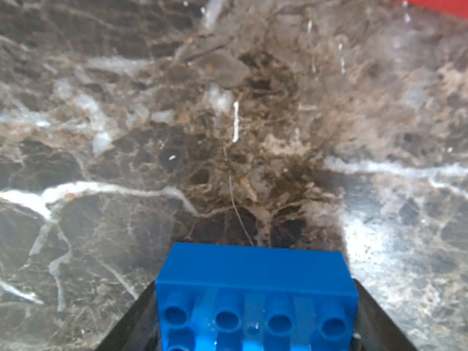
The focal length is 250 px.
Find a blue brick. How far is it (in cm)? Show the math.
Location: (254, 305)
Endpoints: (158, 304), (354, 316)
Size in pixels = √((354 − 158)² + (316 − 304)²) = 196 px
Real size ≈ 6.2 cm
Depth = focal length × real size ÷ size in pixels = 250 × 6.2 ÷ 196 = 7.9 cm
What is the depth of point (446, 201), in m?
0.086
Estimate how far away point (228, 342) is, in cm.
8.0
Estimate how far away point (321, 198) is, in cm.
8.8
